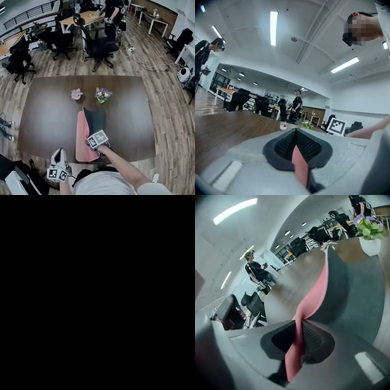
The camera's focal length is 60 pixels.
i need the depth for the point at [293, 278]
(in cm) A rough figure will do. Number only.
43
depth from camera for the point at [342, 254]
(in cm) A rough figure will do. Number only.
19
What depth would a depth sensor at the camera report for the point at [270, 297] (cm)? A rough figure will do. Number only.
55
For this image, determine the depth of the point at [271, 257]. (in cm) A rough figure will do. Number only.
487
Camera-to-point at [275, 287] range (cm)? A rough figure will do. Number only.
64
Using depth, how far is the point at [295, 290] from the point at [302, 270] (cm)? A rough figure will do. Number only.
18
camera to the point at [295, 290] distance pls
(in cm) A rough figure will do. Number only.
32
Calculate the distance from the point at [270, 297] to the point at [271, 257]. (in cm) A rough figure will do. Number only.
583
